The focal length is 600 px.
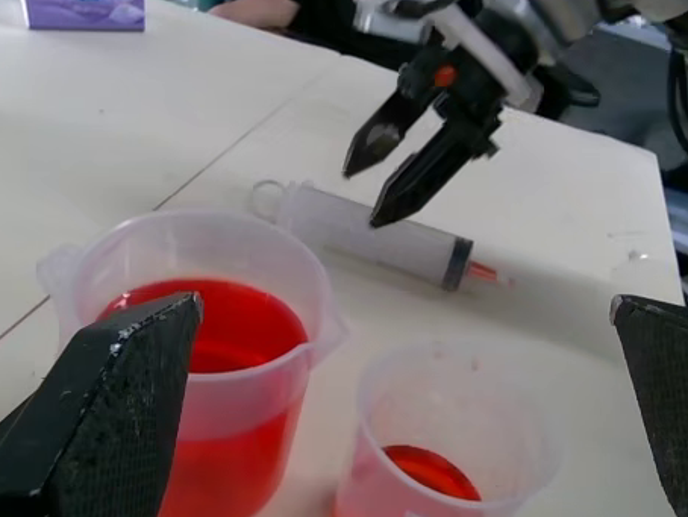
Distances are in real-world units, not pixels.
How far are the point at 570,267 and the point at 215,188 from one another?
26.9 centimetres

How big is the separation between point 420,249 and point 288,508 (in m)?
0.19

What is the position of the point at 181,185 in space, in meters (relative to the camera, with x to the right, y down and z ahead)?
(-0.120, -0.054, 0.442)

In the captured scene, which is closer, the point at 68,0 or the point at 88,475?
the point at 88,475

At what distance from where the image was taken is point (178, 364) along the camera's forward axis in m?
0.09

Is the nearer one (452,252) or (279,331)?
(279,331)

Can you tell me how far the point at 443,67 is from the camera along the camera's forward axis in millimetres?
323

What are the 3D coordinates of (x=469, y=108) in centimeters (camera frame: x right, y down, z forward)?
(6.8, -8.1, 32.5)

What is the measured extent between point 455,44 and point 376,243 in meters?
0.13

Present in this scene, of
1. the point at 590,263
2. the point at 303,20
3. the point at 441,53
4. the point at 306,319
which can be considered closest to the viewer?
the point at 306,319

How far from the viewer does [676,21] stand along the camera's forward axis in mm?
312

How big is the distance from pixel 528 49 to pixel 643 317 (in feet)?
0.85

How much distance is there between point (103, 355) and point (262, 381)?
129mm

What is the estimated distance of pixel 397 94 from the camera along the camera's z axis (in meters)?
0.35

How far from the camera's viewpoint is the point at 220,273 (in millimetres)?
256

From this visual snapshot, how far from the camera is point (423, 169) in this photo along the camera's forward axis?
344 mm

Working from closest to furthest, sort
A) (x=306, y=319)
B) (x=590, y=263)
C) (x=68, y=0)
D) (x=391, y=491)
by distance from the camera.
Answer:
(x=391, y=491), (x=306, y=319), (x=590, y=263), (x=68, y=0)

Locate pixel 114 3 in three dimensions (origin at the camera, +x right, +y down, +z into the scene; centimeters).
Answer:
(-24.1, -26.8, 62.9)

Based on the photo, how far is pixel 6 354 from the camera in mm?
293

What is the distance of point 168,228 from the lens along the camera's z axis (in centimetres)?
24.7

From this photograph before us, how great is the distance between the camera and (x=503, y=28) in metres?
0.31

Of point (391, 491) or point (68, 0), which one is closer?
point (391, 491)

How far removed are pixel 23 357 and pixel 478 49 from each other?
279 mm
